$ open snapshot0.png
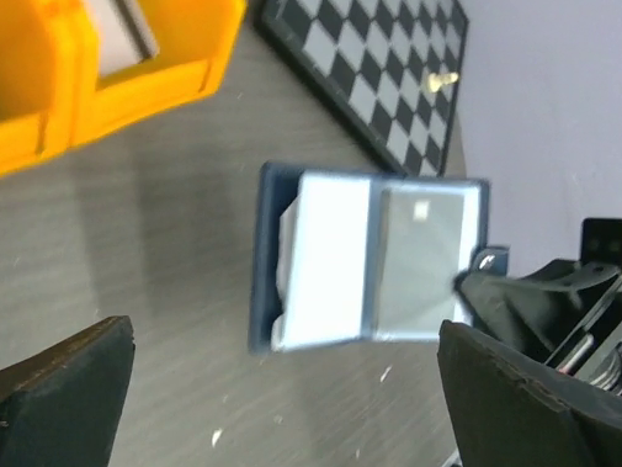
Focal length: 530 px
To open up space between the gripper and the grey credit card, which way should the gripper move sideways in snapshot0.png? left
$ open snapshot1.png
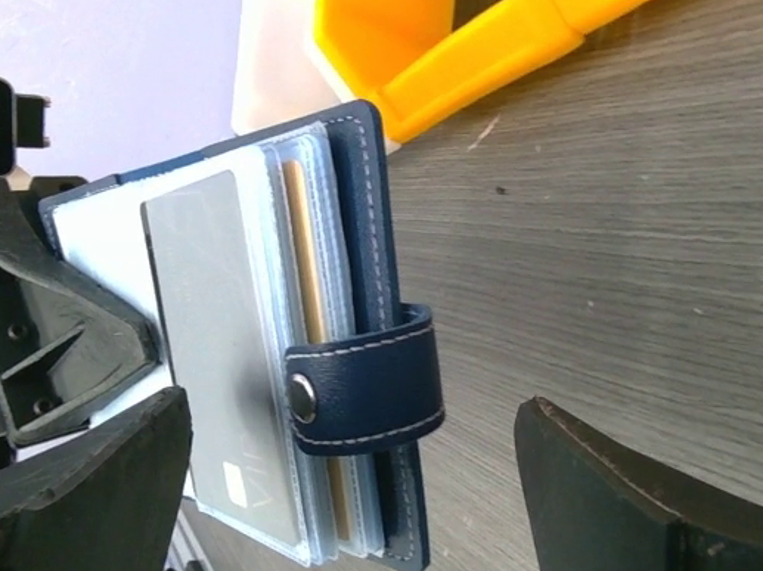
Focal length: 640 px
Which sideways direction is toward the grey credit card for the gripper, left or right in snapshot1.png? left
